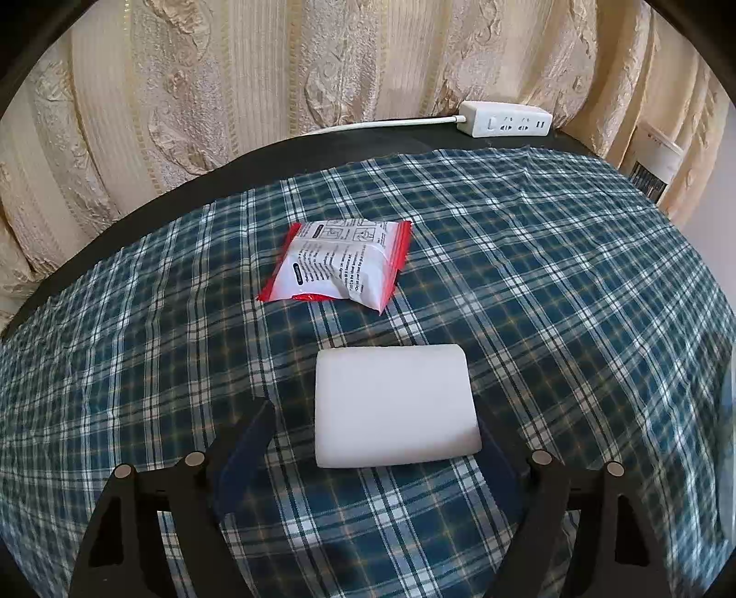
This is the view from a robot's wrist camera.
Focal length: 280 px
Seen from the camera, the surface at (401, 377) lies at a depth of ten centimetres.
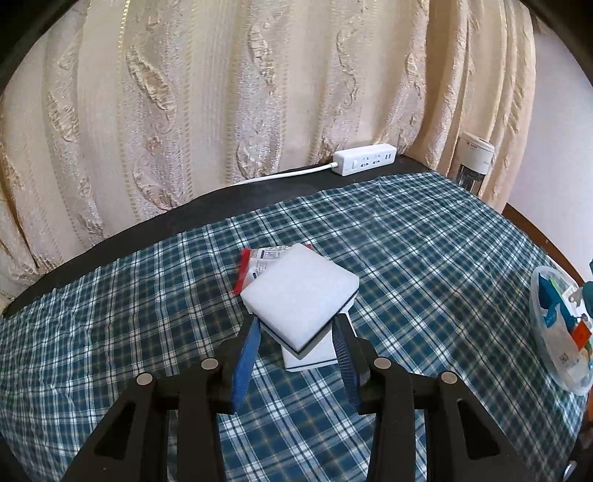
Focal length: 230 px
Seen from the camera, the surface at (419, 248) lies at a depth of twenty-eight centimetres.
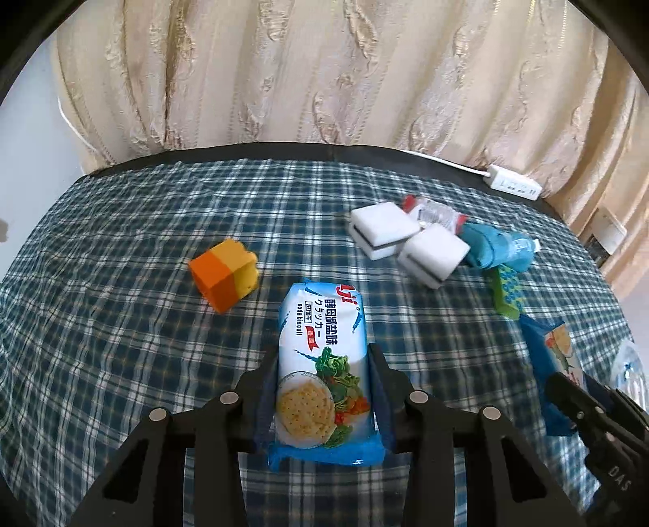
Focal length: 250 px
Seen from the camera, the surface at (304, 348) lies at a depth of eleven centimetres.
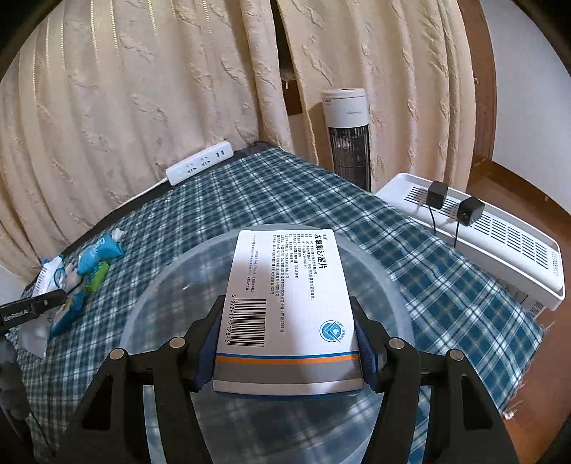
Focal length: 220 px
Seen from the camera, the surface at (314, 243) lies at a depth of thirteen centimetres.
